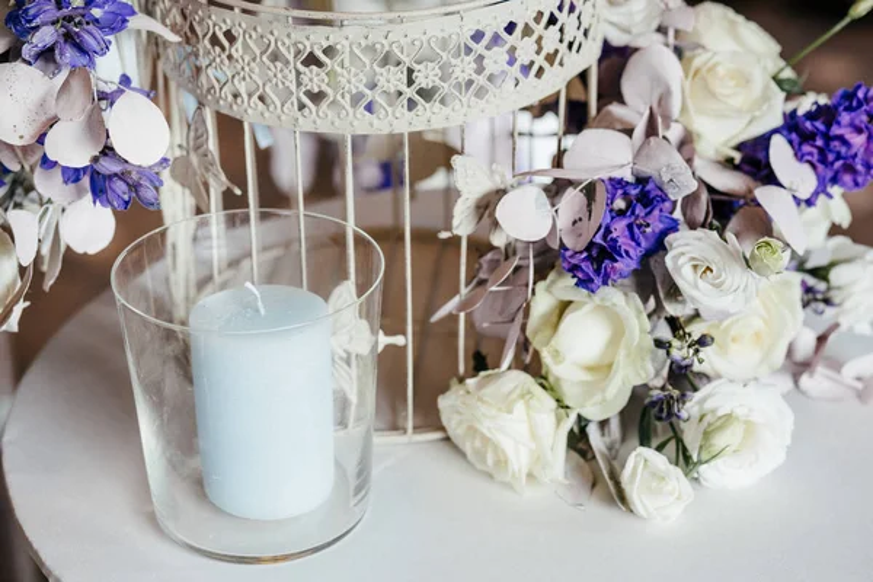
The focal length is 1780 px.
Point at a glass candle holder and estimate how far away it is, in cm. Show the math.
Location: (255, 379)
Edge pixels: (243, 213), (264, 559)
Span in pixels = sqrt((264 - 243)^2 + (559 - 213)^2) = 347 px
Actual span: about 17.4 cm
Distance from the camera = focal length * actual span / span in pixels = 1780 * 17.4 / 347 = 89.3 cm
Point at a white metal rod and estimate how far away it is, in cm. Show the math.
Location: (409, 290)
Edge pixels: (406, 133), (409, 435)
Span in pixels = sqrt((409 - 406)^2 + (435 - 133)^2) = 302 px
Actual span: about 15.9 cm
Distance from the camera = focal length * actual span / span in pixels = 1780 * 15.9 / 302 = 93.7 cm
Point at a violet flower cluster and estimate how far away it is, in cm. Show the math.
Location: (117, 179)
Edge pixels: (40, 163), (162, 185)
Span in pixels = sqrt((162 - 40)^2 + (185 - 163)^2) = 124 px
Actual span: about 5.9 cm
Distance from the camera = focal length * actual span / span in pixels = 1780 * 5.9 / 124 = 84.7 cm
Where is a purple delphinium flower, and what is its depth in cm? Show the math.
Location: (623, 234)
Edge pixels: (578, 285), (659, 188)
Span in pixels = sqrt((659 - 578)^2 + (285 - 188)^2) = 126 px
Actual span: about 6.4 cm
Distance from the camera = focal length * actual span / span in pixels = 1780 * 6.4 / 126 = 90.4 cm
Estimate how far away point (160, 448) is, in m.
0.896
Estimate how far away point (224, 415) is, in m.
0.868
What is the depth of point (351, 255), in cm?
91.5
